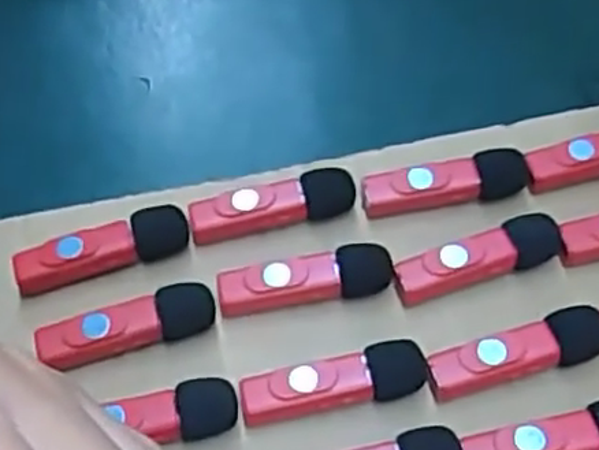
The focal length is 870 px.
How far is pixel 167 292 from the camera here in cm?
31.7

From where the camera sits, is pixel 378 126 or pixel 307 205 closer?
pixel 307 205

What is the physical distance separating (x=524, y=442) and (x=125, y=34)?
0.846 ft

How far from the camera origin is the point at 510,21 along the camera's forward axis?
0.407 m

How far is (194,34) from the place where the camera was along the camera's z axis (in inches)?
16.40

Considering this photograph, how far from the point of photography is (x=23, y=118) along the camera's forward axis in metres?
0.381

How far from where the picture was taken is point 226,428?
0.980 ft

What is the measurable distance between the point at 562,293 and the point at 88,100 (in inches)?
8.59

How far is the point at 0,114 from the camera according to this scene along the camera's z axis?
38.2 cm

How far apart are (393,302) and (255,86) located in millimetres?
126

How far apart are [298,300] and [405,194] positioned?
0.061 m

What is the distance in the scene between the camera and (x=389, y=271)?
0.328 m

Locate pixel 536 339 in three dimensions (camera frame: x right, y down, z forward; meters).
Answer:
(0.084, 0.040, 0.308)

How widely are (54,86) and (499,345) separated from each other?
22.7 centimetres

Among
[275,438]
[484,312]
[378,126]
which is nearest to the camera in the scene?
[275,438]

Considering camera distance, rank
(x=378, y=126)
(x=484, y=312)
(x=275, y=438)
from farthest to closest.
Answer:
1. (x=378, y=126)
2. (x=484, y=312)
3. (x=275, y=438)

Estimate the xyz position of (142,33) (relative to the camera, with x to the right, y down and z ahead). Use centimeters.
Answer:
(-7.5, -9.1, 41.2)

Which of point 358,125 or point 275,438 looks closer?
point 275,438

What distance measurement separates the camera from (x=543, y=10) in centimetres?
40.9

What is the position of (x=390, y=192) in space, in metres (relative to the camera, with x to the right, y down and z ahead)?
(0.036, -0.013, 0.345)

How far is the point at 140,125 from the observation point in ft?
1.245

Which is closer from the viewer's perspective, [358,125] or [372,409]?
[372,409]
